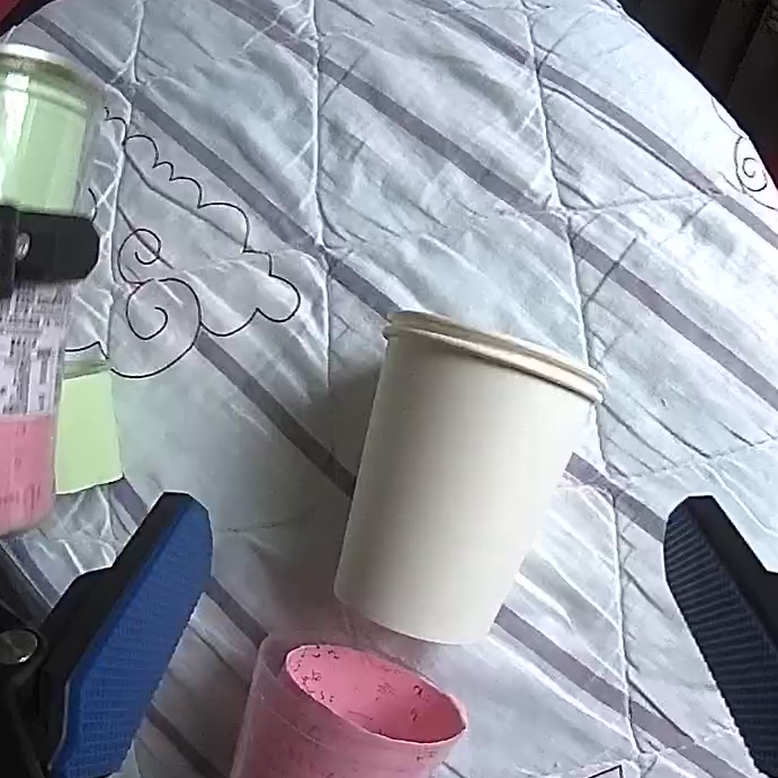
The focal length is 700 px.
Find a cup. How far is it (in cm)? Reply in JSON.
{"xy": [475, 430], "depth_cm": 19.2}
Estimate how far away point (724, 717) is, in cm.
21.6
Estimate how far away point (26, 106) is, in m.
0.158
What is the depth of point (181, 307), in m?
0.274
